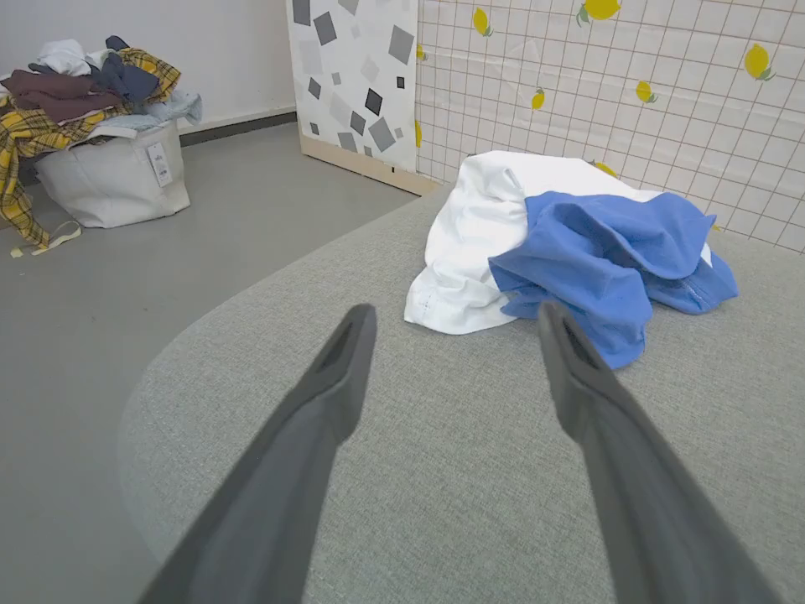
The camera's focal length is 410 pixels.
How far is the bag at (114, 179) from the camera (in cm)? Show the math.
Actual span ≈ 21.7 cm
Endpoints: (105, 143), (126, 224)
Span in pixels = √((126 - 105)² + (224 - 143)²) = 84 px
Depth = focal length · actual span / span in pixels = 410 · 21.7 / 84 = 105.9 cm
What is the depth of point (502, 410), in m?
0.246
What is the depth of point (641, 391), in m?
0.256
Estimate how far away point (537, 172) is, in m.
0.381
